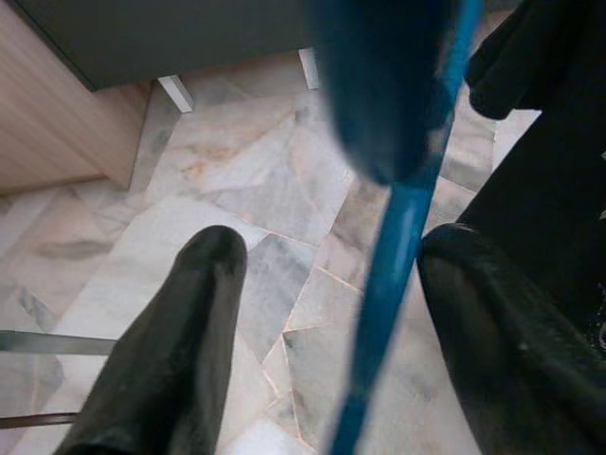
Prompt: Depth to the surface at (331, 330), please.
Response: roughly 78.7cm

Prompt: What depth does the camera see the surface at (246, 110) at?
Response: roughly 110.4cm

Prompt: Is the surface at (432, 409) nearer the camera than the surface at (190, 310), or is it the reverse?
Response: the surface at (190, 310)

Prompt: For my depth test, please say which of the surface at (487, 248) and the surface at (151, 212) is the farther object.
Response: the surface at (151, 212)

